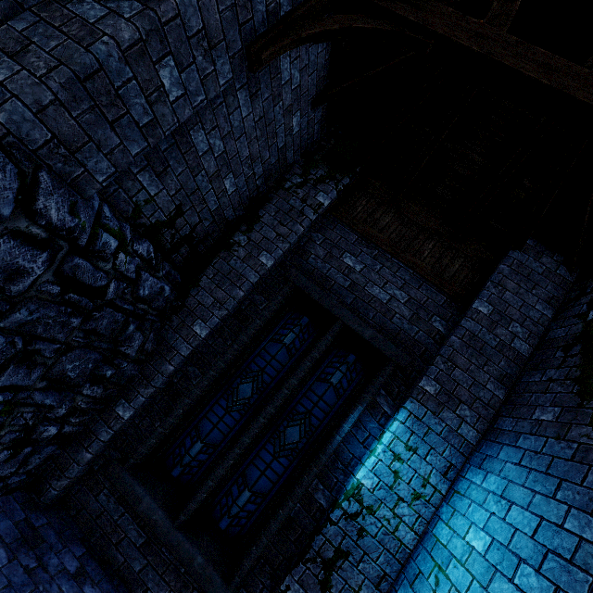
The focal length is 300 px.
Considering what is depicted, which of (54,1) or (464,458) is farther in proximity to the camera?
(464,458)

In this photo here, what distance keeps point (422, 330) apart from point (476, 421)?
55.3 inches

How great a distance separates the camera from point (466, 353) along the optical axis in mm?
4266

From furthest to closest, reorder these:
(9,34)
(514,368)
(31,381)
(514,368) → (31,381) → (9,34)

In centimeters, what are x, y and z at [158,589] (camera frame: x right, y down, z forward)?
(-172, 367, 371)

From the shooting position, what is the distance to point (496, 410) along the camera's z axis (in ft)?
13.3

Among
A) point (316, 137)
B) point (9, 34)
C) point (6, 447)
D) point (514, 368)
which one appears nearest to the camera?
point (9, 34)

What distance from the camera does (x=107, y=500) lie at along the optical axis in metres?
4.02

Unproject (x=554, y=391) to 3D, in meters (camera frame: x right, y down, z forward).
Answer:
(3.04, 1.12, 3.50)

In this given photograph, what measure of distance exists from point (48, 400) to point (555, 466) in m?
5.32

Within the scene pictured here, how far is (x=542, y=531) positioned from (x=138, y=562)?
4532mm

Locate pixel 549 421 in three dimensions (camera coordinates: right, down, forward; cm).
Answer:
(278, 137, 325)

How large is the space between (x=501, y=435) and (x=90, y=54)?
5.54 m

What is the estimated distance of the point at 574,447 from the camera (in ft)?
9.12

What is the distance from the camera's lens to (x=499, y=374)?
4164 mm

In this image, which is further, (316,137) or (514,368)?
(316,137)

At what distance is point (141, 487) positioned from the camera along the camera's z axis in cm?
398

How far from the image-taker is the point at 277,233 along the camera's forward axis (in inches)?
195

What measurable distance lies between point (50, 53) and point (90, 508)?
5.05 m

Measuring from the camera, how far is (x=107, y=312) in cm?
340

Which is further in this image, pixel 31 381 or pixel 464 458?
pixel 464 458

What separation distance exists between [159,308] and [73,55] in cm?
292

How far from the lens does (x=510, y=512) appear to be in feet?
9.48
